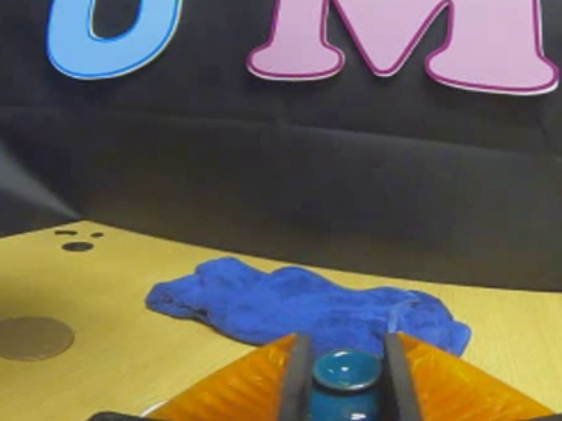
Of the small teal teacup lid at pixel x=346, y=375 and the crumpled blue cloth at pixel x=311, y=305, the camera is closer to the small teal teacup lid.
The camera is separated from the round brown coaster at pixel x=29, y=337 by 352 millimeters.
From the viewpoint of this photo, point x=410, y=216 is 530 millimeters away.
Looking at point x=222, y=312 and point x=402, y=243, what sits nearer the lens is point x=222, y=312.
